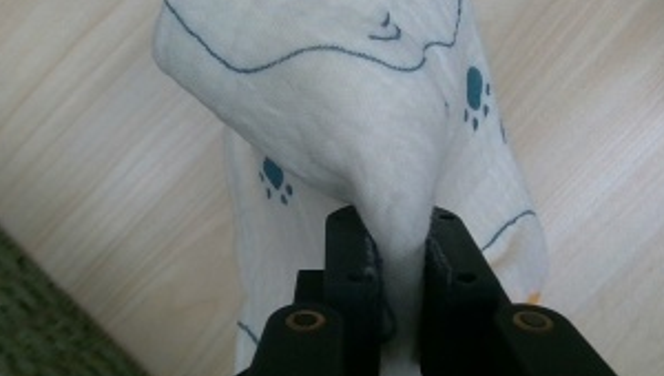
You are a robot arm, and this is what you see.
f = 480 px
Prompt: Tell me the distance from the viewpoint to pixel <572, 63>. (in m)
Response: 0.223 metres.

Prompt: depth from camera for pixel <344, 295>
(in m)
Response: 0.078 metres.

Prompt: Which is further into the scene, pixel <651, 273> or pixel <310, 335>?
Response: Pixel <651, 273>.

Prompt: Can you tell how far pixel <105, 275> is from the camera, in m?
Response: 0.238 metres.

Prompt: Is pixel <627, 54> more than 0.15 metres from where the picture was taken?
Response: Yes.

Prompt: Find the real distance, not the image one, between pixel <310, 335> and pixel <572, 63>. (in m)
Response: 0.208 metres.

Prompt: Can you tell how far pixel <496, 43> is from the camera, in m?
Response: 0.224 metres.

